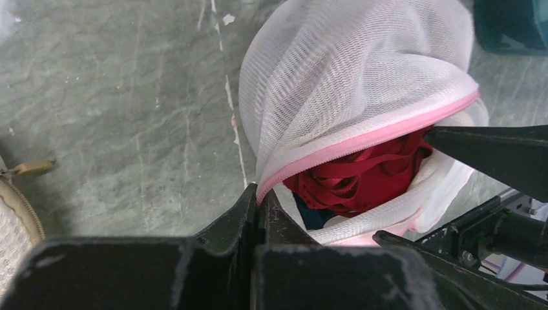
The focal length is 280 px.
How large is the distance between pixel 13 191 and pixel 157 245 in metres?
0.15

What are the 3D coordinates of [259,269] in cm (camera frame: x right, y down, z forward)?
(-0.2, 1.3, 3.3)

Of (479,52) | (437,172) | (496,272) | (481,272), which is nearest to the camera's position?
(481,272)

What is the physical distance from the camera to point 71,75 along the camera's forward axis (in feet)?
0.51

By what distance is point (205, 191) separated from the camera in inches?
8.01

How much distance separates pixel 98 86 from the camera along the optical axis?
6.40 inches

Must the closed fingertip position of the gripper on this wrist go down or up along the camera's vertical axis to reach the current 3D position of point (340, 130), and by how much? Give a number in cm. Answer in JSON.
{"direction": "up", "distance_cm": 2.9}

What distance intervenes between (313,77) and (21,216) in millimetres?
155

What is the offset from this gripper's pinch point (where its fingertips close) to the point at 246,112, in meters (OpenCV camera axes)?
(-0.009, -0.043, 0.012)

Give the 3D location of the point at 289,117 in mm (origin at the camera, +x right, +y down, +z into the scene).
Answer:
(8, -18, 131)

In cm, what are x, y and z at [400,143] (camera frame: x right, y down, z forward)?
(7.7, -0.8, 16.7)

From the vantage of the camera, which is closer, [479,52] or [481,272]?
[481,272]

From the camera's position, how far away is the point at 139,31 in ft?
0.55

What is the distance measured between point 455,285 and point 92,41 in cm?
21.7

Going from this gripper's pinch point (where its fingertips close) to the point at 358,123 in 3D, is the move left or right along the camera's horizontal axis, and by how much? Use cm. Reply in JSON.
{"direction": "right", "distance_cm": 4.3}

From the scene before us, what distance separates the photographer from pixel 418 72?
124 mm

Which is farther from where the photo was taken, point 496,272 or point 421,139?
point 496,272

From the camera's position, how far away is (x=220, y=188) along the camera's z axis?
0.684 ft

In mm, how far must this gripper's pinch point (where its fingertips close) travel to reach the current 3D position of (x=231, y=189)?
69

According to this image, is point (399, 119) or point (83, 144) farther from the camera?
point (83, 144)

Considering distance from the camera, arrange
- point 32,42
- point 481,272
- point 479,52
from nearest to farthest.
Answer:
point 481,272 → point 32,42 → point 479,52

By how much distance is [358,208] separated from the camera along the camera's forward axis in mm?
175

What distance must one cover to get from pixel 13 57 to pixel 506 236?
53.8 cm

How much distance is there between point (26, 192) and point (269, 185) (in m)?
0.14

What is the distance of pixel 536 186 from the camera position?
14.4 cm

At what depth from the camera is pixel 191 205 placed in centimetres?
20.1

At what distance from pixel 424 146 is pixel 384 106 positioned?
82 mm
